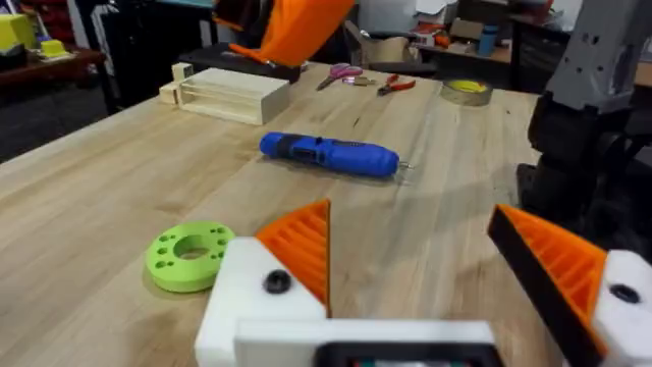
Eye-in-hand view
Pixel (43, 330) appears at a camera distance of thirty-one centimetres.
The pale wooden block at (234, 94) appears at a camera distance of sixty-eight centimetres.
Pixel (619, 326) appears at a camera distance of thirteen centimetres.
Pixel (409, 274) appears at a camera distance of thirty-eight centimetres.
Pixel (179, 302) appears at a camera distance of thirty-four centimetres.
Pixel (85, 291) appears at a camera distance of thirty-five centimetres.
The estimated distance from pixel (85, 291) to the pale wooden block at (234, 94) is forty-three centimetres.
